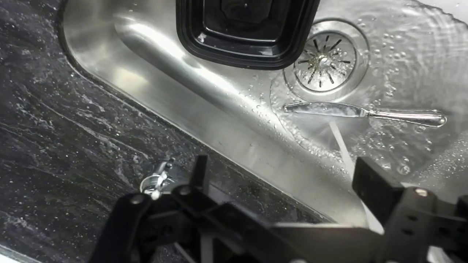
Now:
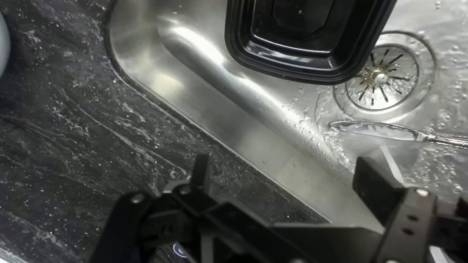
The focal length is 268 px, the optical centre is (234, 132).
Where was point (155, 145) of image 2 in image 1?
[117, 133]
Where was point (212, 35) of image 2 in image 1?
[168, 30]
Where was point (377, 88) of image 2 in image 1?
[323, 71]
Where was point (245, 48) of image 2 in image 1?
[197, 40]
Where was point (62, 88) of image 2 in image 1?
[23, 85]
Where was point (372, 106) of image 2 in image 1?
[320, 88]
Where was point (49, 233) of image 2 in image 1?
[20, 218]
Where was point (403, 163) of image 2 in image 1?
[349, 137]
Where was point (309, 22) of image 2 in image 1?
[255, 14]
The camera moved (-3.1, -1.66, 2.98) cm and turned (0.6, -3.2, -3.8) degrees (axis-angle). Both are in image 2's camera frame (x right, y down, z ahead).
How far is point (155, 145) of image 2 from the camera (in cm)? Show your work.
In image 1: (117, 133)
Lens distortion: small
Without the rotation = (117, 133) rotated by (-0.6, 3.2, 3.8) degrees = (135, 129)
Disparity in x = 135 - 155 = -20 px
Pixels from centre = 135 - 234 = -99 px
Depth = (focal length × move right - pixels from centre × move ahead) / disparity = (268 × (-3.1) - (-99) × 2.98) / (-20) = (-830.8 - (-295.02)) / (-20) = -535.78 / (-20) = 26.8 cm
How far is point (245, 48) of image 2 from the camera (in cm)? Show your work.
In image 1: (197, 40)
Lens distortion: small
Without the rotation = (197, 40) rotated by (-0.6, 3.2, 3.8) degrees = (218, 42)
Disparity in x = 218 - 245 = -27 px
Pixels from centre = 218 - 234 = -16 px
Depth = (focal length × move right - pixels from centre × move ahead) / disparity = (268 × (-3.1) - (-16) × 2.98) / (-27) = (-830.8 - (-47.68)) / (-27) = -783.12 / (-27) = 29.0 cm
